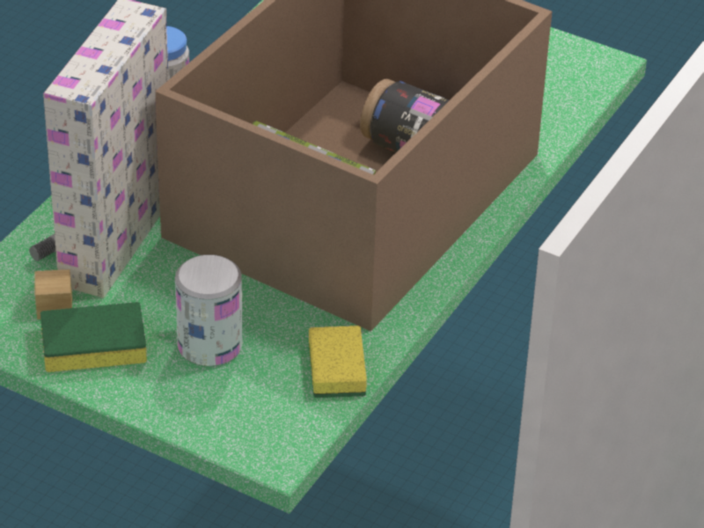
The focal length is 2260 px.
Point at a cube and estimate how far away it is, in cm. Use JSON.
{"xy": [53, 290], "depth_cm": 259.6}
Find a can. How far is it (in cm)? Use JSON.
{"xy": [209, 310], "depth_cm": 250.5}
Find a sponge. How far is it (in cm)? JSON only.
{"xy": [93, 336], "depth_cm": 255.6}
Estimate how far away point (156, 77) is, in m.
2.632
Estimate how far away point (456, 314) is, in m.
4.000
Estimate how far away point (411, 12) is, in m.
2.843
